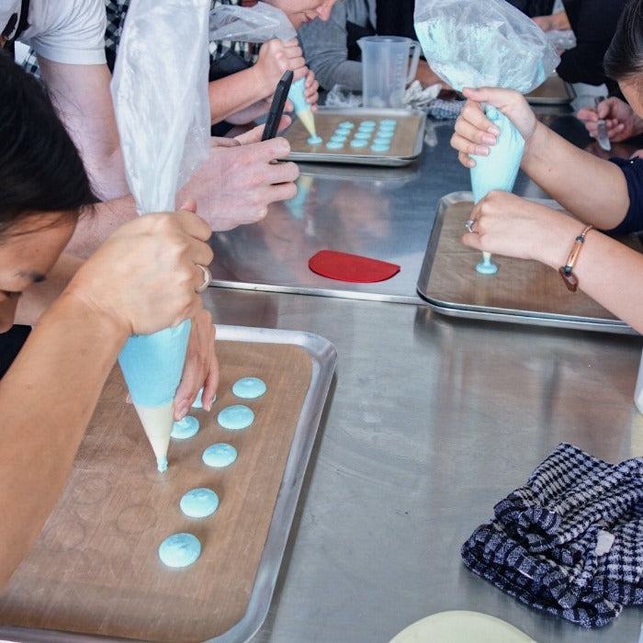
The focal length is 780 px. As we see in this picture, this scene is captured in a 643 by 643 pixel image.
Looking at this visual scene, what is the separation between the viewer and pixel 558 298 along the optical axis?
1.13 metres

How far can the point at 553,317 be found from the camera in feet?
3.51

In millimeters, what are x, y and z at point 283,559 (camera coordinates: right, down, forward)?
(-35, 218, 710)

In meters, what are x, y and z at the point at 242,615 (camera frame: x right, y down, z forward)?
(-0.07, 0.24, 0.65)

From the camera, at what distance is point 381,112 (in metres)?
1.91

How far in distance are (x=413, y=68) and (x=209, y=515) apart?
1.62 m

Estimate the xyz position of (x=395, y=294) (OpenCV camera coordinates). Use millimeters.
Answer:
(111, -41, 1161)

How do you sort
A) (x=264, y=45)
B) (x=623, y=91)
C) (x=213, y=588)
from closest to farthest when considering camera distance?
(x=213, y=588) → (x=623, y=91) → (x=264, y=45)

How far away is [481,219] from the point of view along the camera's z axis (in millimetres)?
1128

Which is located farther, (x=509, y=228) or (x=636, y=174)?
(x=636, y=174)

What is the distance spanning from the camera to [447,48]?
1.18 m

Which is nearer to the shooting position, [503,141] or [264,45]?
[503,141]

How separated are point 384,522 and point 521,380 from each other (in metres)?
0.31

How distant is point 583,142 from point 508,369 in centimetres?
103

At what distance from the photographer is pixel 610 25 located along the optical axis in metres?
1.97

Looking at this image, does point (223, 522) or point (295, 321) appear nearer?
point (223, 522)

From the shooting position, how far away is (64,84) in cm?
133

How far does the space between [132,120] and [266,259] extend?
58 cm

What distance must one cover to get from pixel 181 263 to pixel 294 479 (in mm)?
263

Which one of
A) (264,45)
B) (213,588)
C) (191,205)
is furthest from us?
(264,45)

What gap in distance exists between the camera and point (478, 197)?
1.21 m

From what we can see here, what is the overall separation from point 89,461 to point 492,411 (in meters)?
0.46

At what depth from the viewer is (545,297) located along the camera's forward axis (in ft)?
3.72
